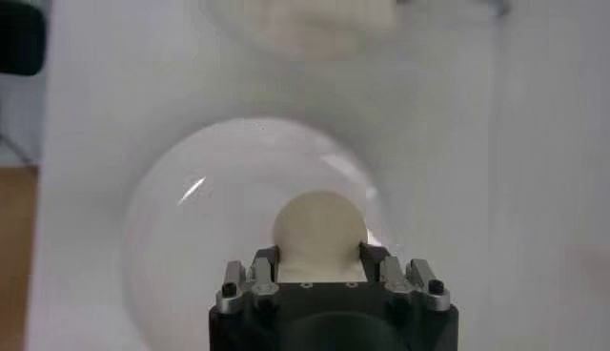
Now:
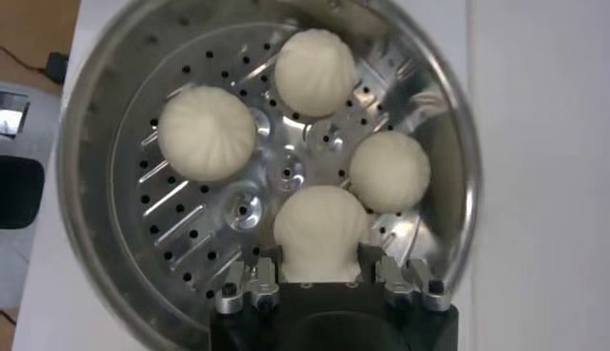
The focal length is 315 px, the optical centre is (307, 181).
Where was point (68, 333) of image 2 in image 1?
[99, 67]
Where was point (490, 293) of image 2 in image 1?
[511, 95]
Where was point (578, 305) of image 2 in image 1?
[593, 119]
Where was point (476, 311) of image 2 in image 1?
[496, 110]
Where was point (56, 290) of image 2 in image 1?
[84, 23]
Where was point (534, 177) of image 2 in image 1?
out of view
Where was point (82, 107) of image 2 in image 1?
out of view
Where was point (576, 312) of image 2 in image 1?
[590, 125]
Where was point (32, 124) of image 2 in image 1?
out of view
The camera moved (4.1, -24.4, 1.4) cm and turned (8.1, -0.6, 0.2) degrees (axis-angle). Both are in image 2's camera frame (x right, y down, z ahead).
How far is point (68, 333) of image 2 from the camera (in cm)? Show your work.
Match in image 1: (99, 67)
Lens distortion: small
Without the rotation = (99, 67) rotated by (-8.1, 0.6, -0.2) degrees = (111, 116)
Disparity in y = 116 - 333 = -217 px
Pixels from centre = 116 - 181 = -65 px
Depth = (focal length * move down - pixels from centre * move ahead) / disparity = (315 * (-24.4) - (-65) * 1.4) / (-217) = (-7686 - (-91)) / (-217) = -7595 / (-217) = 35.0 cm
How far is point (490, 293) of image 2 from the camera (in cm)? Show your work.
Match in image 1: (511, 95)
Lens distortion: small
Without the rotation = (511, 95) rotated by (-8.1, 0.6, -0.2) degrees = (510, 140)
Disparity in y = 140 - 293 = -153 px
Pixels from centre = 140 - 181 = -41 px
Depth = (focal length * move down - pixels from centre * move ahead) / disparity = (315 * (-24.4) - (-41) * 1.4) / (-153) = (-7686 - (-57.4)) / (-153) = -7628.6 / (-153) = 49.9 cm
